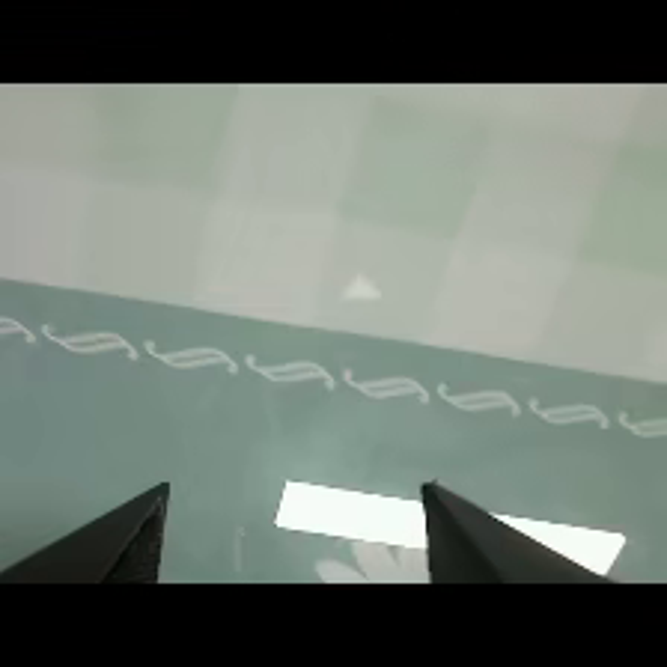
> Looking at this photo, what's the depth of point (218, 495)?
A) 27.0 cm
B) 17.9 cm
A
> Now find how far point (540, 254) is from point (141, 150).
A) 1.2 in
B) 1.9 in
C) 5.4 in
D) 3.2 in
C
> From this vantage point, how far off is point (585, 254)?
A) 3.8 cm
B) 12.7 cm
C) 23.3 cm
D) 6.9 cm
C
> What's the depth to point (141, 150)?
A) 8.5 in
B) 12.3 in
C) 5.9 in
A
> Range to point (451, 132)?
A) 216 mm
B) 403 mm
A
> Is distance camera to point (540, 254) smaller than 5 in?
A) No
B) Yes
A
